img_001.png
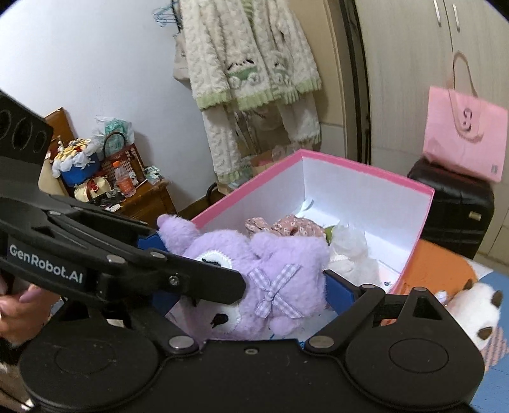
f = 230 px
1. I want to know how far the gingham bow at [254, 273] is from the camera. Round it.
12cm
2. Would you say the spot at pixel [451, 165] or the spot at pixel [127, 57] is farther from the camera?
The spot at pixel [127, 57]
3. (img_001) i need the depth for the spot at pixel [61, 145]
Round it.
84cm
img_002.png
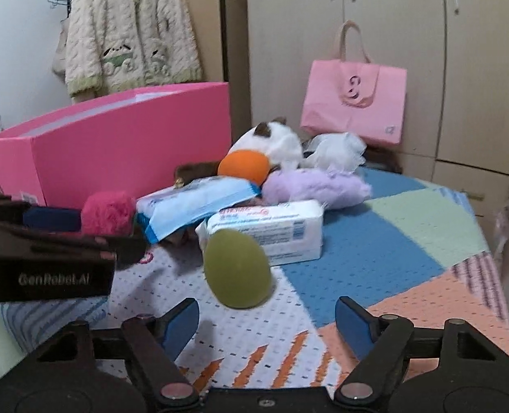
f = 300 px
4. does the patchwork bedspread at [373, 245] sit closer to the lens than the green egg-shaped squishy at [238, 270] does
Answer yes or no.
No
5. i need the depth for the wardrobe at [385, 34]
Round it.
84cm
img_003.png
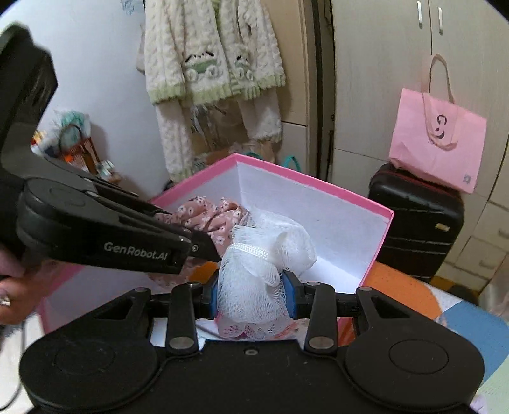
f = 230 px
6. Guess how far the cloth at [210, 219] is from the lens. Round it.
17cm
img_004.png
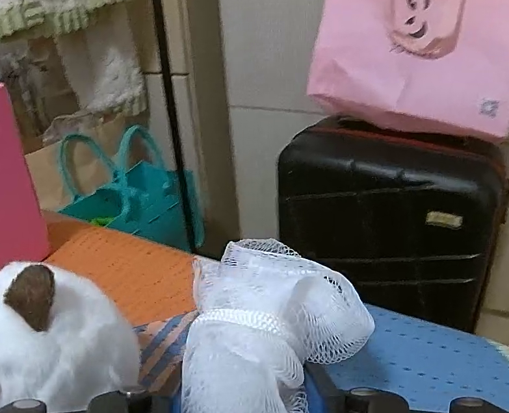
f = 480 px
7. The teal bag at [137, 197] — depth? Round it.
97cm
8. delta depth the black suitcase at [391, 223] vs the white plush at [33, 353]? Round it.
57cm
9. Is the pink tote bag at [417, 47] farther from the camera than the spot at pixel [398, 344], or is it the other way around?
The pink tote bag at [417, 47]
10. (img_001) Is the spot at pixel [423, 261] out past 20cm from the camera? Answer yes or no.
Yes
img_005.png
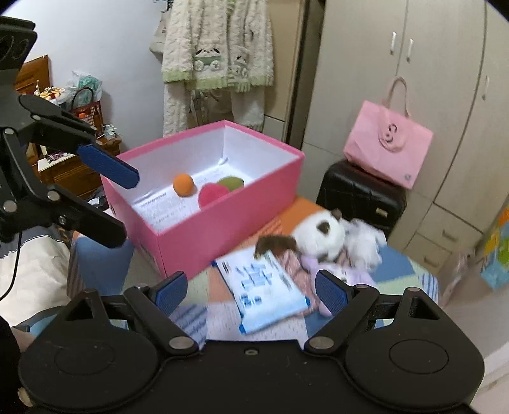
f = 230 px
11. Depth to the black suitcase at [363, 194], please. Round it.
84cm
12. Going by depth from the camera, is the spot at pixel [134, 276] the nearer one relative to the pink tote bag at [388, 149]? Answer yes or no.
Yes
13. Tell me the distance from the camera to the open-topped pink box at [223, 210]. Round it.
29cm
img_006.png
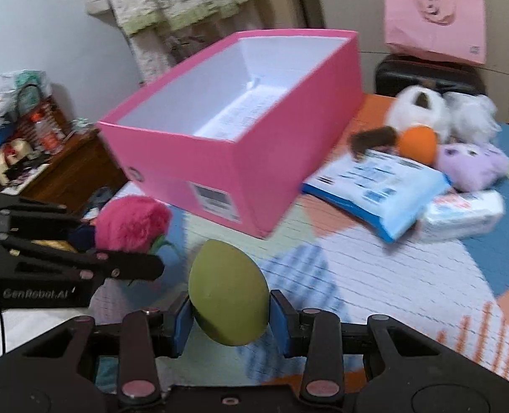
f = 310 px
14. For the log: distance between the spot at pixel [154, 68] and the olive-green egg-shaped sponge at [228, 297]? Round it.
105cm
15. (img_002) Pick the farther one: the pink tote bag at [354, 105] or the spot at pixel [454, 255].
The pink tote bag at [354, 105]
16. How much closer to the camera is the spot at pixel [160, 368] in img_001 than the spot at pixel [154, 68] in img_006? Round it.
93cm
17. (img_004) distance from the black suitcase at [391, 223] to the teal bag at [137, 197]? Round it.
52cm
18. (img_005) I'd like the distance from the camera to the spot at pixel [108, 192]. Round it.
31cm
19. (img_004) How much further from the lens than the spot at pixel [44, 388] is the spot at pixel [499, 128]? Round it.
49cm
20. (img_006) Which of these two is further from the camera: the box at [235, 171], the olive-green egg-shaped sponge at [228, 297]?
The box
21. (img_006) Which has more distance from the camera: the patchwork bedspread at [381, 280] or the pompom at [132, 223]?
The patchwork bedspread
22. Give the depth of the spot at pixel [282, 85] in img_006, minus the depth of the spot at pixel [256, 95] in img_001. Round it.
-31cm
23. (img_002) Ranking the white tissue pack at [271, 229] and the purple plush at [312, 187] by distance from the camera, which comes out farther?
The purple plush
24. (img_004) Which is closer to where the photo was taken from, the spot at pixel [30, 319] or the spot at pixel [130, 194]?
The spot at pixel [30, 319]
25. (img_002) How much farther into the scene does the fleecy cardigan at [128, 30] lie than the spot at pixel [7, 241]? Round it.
82cm
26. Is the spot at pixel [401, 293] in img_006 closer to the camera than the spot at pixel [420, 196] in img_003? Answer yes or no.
Yes
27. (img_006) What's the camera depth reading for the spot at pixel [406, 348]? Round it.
8cm
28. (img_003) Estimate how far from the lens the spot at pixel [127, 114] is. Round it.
113cm
